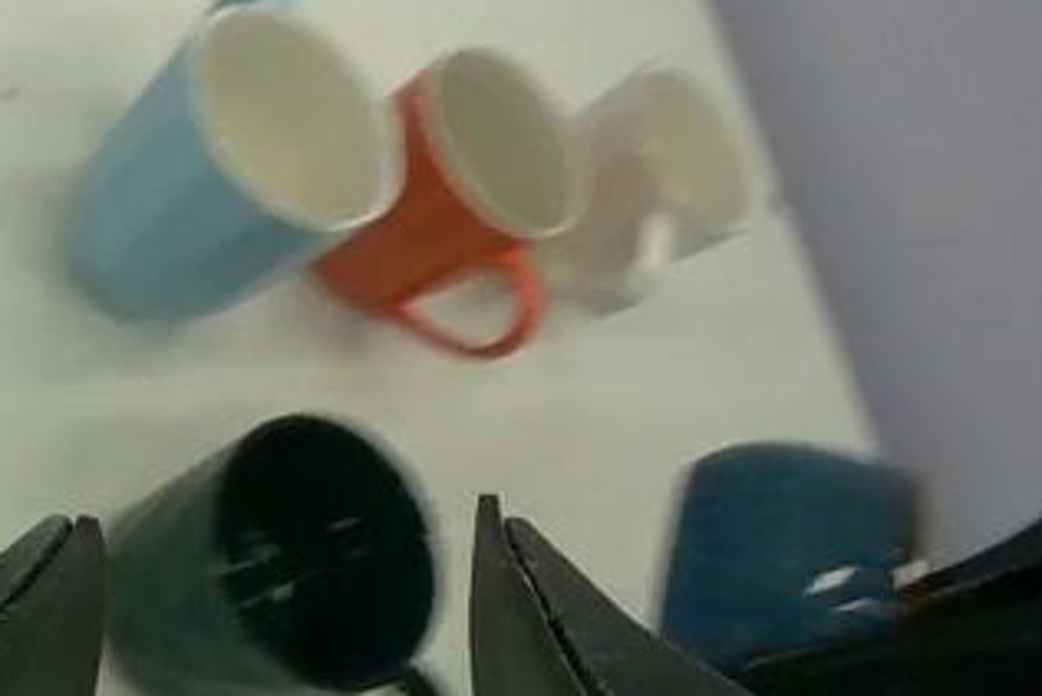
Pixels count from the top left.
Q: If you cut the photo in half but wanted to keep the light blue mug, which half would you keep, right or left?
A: left
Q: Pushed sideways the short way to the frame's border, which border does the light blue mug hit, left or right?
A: left
